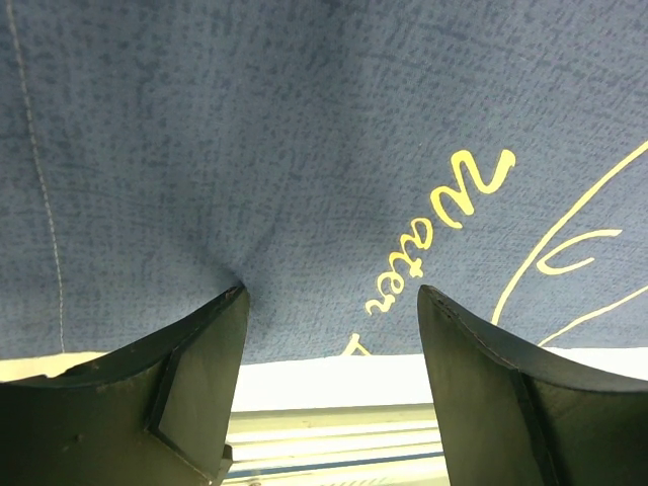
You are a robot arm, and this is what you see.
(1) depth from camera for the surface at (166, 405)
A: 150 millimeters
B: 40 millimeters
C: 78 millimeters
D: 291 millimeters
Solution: C
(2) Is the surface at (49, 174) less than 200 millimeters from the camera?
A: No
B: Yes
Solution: B
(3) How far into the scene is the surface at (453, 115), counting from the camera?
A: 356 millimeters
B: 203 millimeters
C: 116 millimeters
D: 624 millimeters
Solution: C
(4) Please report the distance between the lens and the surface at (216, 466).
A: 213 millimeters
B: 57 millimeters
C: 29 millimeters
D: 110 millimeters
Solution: D
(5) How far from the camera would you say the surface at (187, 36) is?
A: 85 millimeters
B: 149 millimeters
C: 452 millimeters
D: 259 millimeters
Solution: A
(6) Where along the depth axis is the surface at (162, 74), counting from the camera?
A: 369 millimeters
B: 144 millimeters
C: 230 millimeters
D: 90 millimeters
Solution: D
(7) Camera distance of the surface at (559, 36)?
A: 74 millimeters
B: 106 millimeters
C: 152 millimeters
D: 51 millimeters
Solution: B
